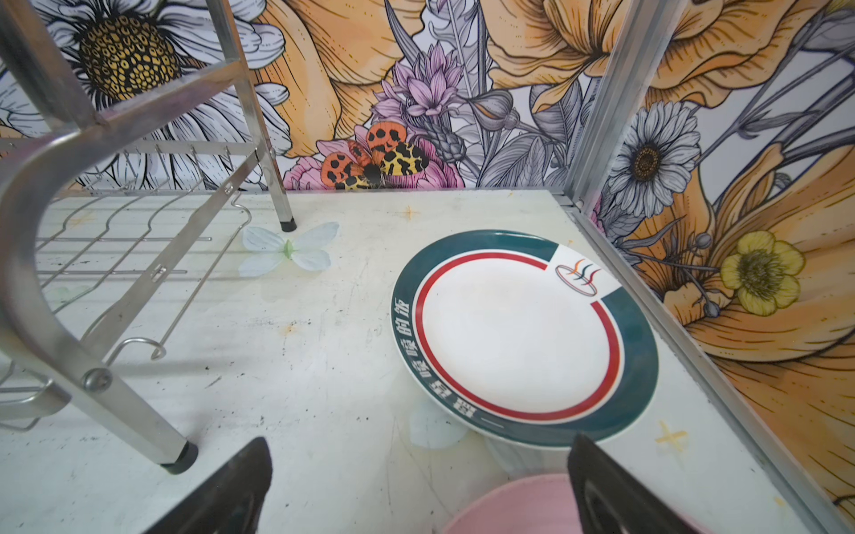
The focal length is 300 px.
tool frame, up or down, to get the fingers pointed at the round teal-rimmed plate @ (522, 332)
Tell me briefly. The gripper should go down.
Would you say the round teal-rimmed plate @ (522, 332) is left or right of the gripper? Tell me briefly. Confirmed: right.
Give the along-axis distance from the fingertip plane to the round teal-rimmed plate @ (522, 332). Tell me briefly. The round teal-rimmed plate @ (522, 332): 0.139 m.
